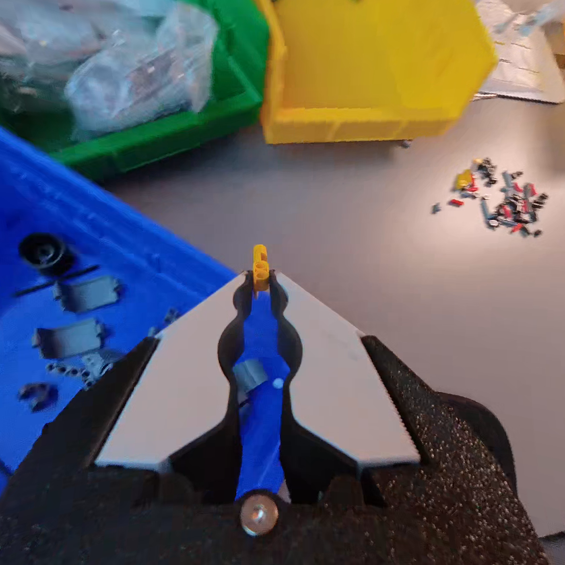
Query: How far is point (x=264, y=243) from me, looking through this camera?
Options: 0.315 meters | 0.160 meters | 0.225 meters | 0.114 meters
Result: 0.315 meters
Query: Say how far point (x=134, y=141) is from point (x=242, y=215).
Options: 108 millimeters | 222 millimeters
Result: 108 millimeters
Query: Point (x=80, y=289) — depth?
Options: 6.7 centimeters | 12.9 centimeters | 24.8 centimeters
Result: 24.8 centimeters
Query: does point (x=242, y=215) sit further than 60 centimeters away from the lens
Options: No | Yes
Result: No
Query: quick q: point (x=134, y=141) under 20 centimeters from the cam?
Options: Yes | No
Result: No
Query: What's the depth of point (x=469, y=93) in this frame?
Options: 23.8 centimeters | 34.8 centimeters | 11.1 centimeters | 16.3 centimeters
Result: 34.8 centimeters
